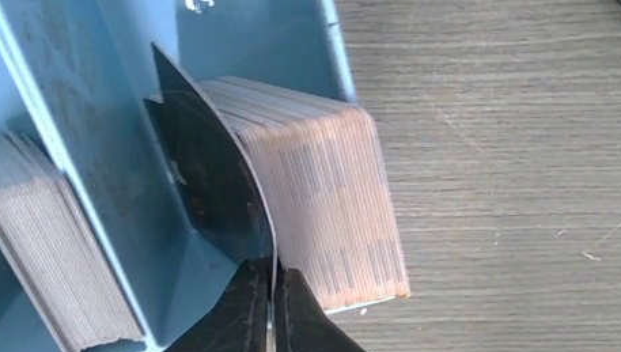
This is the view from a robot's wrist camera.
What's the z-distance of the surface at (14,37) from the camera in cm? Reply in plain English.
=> Close to 13.8cm.
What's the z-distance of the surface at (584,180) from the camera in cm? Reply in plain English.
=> Close to 23.2cm.
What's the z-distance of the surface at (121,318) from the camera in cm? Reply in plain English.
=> Close to 16.5cm.
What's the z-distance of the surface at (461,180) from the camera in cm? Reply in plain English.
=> Close to 23.1cm.
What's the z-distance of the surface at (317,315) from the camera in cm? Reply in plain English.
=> Close to 10.3cm.
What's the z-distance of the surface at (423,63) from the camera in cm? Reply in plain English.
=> Close to 21.2cm.
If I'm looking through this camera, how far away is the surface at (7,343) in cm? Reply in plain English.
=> Close to 18.9cm.
